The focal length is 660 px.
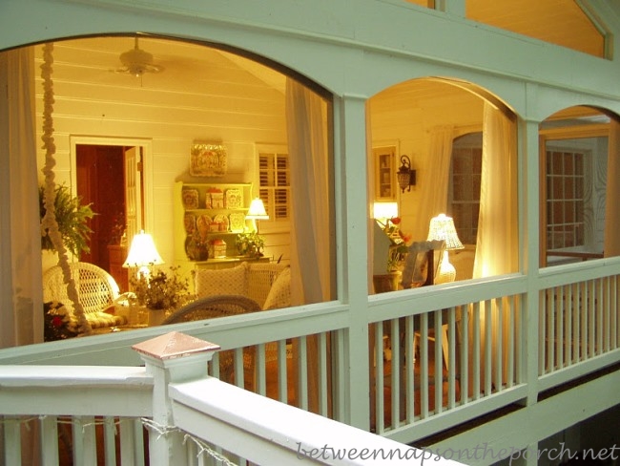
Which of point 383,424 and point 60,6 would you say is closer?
point 60,6

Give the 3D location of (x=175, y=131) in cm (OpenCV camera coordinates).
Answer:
(-155, -117, 765)

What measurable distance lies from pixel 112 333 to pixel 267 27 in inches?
59.2

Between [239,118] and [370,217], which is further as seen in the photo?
[239,118]

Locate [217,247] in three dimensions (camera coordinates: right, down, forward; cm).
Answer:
(-108, 17, 770)

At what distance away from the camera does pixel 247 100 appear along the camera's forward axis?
827 cm

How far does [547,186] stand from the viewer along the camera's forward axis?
7.27m

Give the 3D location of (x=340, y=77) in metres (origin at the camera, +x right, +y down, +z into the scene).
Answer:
(0.15, -0.78, 3.34)

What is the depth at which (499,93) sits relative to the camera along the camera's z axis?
432 centimetres

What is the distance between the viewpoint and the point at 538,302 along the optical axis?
465 centimetres

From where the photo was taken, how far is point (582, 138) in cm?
715

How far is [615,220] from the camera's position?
6.21m

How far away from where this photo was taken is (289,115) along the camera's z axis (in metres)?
3.53

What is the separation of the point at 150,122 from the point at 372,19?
14.6ft

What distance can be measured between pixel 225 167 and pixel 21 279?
5.43 meters

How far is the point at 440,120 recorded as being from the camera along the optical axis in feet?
26.3

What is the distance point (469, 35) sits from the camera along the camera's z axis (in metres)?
4.06

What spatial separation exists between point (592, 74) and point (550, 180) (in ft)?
7.22

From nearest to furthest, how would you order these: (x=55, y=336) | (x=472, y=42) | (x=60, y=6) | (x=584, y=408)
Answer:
(x=60, y=6) < (x=55, y=336) < (x=472, y=42) < (x=584, y=408)

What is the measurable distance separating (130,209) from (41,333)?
17.6ft

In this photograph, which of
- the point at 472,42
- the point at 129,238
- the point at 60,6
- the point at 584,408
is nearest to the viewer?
the point at 60,6

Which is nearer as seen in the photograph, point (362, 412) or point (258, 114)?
point (362, 412)

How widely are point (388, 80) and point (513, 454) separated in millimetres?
2712
